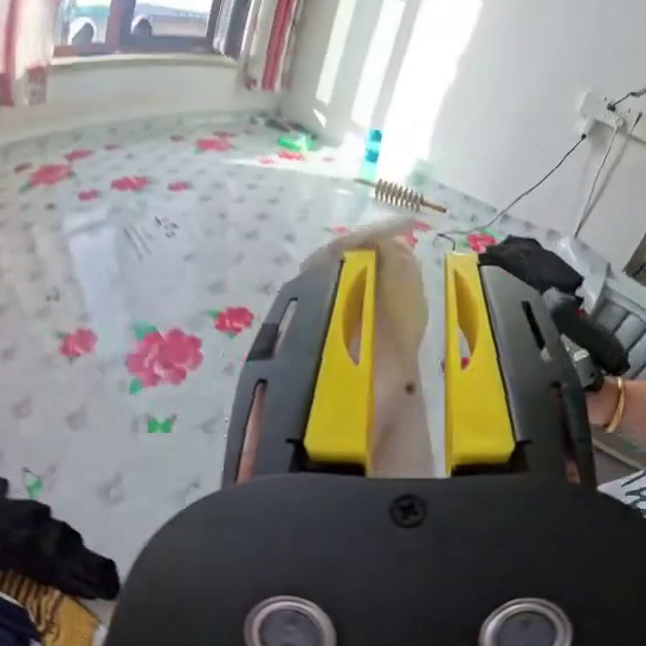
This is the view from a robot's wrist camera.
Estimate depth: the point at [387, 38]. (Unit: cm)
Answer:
128.3 cm, roughly.
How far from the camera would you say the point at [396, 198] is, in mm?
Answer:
Somewhere near 1351 mm.
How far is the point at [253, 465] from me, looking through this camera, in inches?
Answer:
Close to 2.8 in.
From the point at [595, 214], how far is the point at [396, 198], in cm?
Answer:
approx 89.6 cm
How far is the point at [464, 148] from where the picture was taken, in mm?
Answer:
Around 1309 mm.
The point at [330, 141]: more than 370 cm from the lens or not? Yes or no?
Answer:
no
